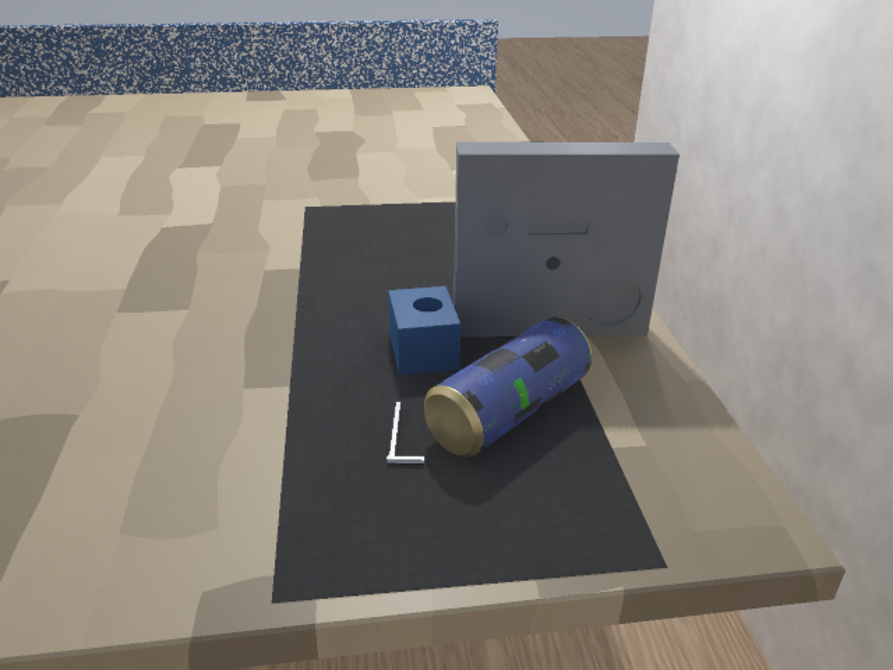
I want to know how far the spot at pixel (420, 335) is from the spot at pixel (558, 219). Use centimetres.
14.1
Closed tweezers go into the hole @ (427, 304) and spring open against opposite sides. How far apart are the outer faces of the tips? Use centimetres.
2.4
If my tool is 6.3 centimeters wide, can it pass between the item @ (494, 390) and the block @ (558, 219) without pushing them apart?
no
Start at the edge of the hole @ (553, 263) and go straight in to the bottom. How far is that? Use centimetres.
1.2
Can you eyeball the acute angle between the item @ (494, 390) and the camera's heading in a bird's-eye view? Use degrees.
43
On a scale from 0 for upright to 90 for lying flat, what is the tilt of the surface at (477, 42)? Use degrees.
0
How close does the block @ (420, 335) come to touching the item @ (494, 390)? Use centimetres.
3.7
